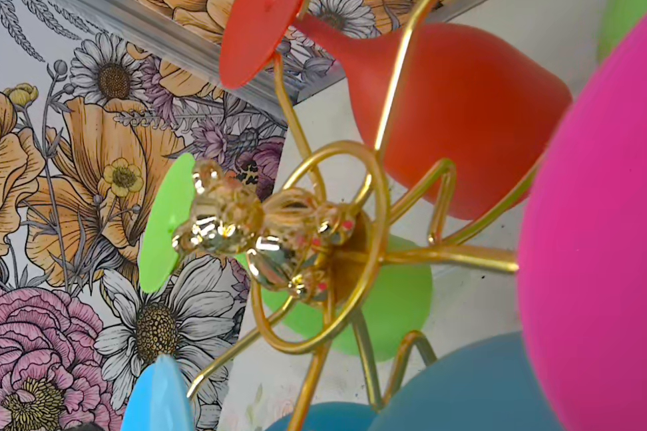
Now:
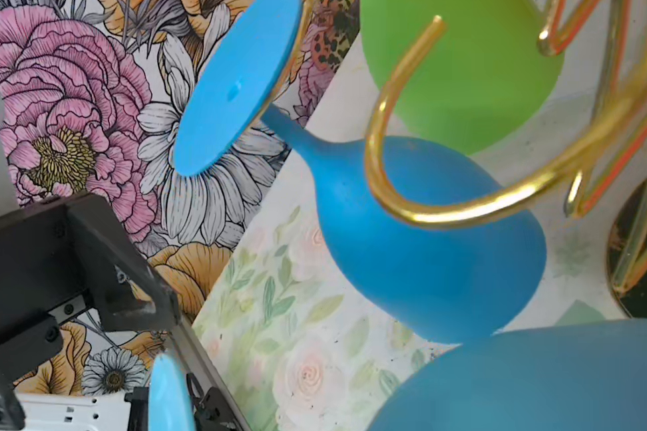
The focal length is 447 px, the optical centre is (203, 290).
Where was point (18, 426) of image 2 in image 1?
out of view
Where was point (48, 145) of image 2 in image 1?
[17, 399]
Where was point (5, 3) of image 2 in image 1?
out of view
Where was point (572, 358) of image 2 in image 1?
moved
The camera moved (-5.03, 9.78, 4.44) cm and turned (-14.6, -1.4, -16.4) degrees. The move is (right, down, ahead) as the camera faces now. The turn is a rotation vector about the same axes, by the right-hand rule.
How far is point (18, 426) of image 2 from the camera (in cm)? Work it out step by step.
Same point in image 1: out of view, so can't triangulate
Depth by eye ~ 14.8 cm
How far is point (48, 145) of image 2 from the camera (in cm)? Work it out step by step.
Same point in image 1: (17, 399)
Lens distortion: small, but non-square pixels can throw off triangulation
Depth by eye ~ 65.9 cm
